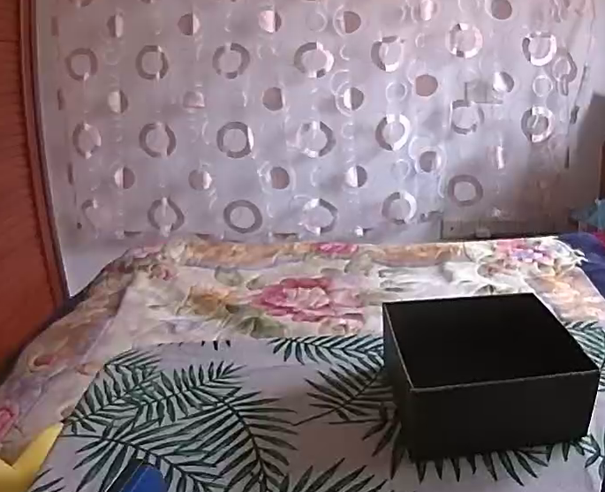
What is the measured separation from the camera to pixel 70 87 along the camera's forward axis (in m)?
2.074

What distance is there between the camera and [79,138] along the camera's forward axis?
7.013 feet

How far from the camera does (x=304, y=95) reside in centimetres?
210.5

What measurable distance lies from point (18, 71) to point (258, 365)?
1083 millimetres

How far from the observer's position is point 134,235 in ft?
7.422

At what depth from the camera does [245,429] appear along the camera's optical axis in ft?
1.207

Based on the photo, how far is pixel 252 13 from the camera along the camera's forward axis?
6.583ft

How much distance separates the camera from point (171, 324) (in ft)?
3.674

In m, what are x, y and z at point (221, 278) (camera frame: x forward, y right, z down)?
(1.394, -0.210, 0.081)

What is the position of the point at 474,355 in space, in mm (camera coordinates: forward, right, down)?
(417, 138, 88)

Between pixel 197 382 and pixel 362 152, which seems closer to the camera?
pixel 197 382

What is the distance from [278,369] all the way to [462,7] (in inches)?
77.72

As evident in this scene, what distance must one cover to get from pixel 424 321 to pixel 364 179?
1.826 m

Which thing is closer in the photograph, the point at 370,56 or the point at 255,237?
the point at 370,56

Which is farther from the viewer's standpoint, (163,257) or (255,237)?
(255,237)

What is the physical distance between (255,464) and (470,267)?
3.801ft

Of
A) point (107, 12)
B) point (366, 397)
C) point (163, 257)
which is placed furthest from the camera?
point (107, 12)

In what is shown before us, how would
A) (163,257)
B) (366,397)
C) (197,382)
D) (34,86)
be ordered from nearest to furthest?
1. (366,397)
2. (197,382)
3. (34,86)
4. (163,257)

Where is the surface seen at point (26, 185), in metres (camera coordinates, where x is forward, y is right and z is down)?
(1.205, -0.677, -0.160)

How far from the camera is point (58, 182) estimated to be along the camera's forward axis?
2189 mm

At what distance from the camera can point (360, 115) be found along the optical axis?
6.976ft

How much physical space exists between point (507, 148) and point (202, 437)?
6.768ft

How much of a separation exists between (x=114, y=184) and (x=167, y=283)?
1051 millimetres
